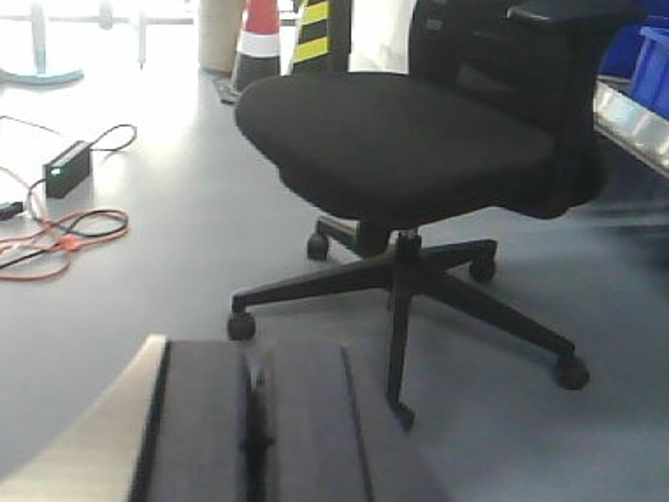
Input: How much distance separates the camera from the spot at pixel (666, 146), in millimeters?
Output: Around 1802 mm
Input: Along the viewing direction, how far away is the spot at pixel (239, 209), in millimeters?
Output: Around 2091 mm
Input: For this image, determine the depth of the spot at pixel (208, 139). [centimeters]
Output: Around 246.7 cm
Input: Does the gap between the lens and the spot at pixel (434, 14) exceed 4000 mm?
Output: No
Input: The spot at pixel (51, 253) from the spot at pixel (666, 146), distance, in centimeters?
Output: Around 127.2 cm
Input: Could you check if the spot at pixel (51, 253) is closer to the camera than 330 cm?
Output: Yes
